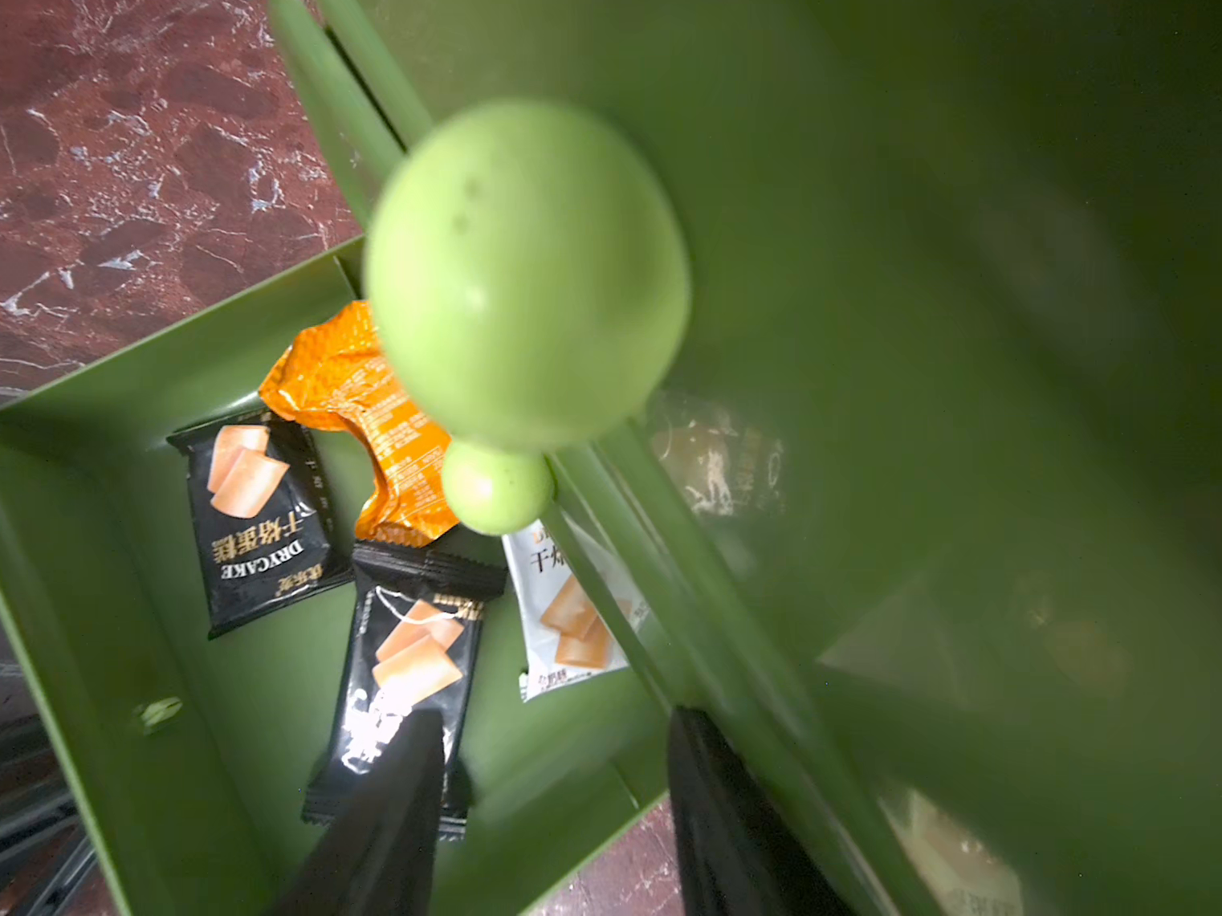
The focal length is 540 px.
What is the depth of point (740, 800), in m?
0.071
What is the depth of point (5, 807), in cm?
13.1
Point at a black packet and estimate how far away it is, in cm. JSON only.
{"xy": [270, 559], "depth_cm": 19.3}
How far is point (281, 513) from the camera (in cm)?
19.6
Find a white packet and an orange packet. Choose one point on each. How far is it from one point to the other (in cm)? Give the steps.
White packet: at (538, 566), depth ~ 19.4 cm
Orange packet: at (335, 388), depth ~ 20.0 cm
Difference in the image plane ~ 9.6 cm
Depth difference = 20.0 - 19.4 = 0.6 cm
Total distance = sqrt(difference in the image plane**2 + depth difference**2) = sqrt(9.6**2 + 0.6**2) = 9.6 cm
